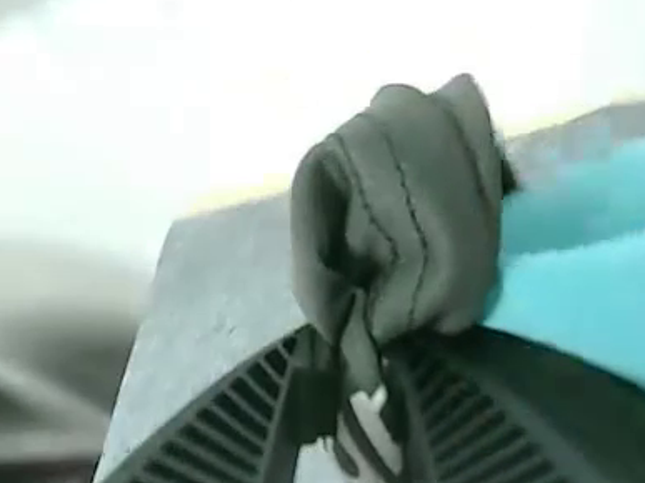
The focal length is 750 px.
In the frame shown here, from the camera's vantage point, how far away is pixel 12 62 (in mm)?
620

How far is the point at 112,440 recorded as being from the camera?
569mm

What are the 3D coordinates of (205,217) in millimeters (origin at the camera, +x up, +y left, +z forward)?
(21, 99, 656)

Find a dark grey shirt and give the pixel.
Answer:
(399, 205)

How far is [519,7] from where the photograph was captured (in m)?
0.466

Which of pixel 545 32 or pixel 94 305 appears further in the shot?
pixel 94 305

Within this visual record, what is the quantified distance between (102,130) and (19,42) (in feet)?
0.327

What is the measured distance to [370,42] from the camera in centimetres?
51.7

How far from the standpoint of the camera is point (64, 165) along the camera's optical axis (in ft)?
2.383

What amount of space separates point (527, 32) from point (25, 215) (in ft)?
1.857

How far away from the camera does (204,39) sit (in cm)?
55.0

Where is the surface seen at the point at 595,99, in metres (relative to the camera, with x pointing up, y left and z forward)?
(0.098, -0.187, 0.500)

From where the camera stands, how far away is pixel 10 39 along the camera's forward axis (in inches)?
23.49

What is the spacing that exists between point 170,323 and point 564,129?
13.08 inches

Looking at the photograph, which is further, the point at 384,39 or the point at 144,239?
the point at 144,239

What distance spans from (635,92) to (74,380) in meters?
0.952

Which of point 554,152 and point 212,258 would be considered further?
point 212,258

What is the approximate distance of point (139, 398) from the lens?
22.80 inches
